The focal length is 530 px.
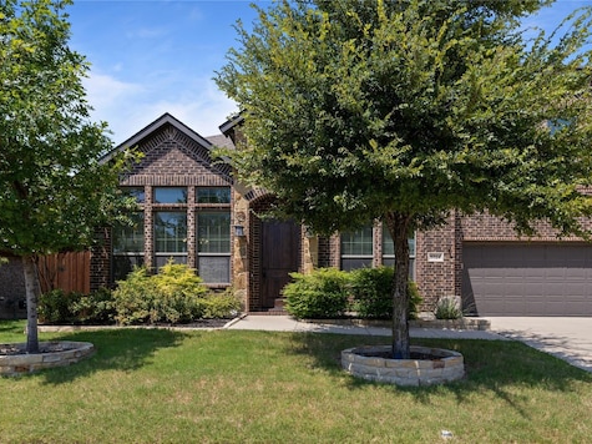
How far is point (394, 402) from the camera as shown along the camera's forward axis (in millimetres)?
6246

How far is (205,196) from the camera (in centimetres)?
1417

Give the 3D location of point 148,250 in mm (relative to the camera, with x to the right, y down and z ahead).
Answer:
(-3888, 743, 14047)

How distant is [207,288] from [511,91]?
31.3ft

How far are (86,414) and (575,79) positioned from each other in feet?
23.7

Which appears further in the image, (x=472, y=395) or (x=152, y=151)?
(x=152, y=151)

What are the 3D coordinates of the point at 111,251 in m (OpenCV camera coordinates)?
(-4.90, 0.78, 14.15)

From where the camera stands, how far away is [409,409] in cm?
599

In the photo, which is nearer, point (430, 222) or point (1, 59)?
point (1, 59)

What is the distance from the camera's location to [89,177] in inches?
333

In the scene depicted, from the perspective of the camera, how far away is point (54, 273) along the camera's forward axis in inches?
541

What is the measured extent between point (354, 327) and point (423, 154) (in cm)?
616

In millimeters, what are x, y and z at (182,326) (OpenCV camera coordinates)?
(-2410, 2216, 11271)

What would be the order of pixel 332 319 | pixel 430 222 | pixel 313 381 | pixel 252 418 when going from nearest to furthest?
pixel 252 418
pixel 313 381
pixel 430 222
pixel 332 319

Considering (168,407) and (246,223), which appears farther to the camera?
(246,223)

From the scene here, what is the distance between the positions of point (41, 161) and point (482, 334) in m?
9.00

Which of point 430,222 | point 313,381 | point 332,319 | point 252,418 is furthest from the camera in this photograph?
point 332,319

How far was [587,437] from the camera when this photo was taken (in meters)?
5.21

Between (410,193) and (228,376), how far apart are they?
3.50m

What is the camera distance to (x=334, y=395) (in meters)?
6.48

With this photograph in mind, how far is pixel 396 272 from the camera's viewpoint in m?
8.10

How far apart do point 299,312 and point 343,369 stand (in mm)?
4583

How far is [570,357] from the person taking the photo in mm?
8892
